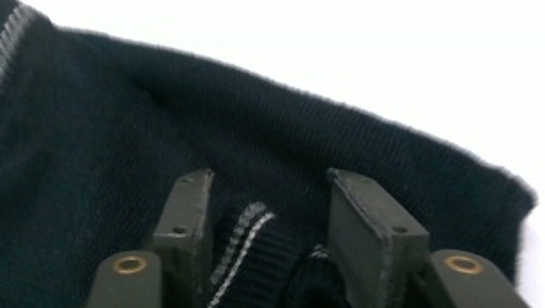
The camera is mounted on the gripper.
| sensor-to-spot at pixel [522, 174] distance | 13.1 cm. |
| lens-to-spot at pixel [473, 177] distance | 10.2 cm. |
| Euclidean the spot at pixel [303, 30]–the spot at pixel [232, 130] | 6.9 cm. |
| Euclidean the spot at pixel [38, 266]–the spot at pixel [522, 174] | 15.1 cm. |
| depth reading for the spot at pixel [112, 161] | 11.7 cm. |
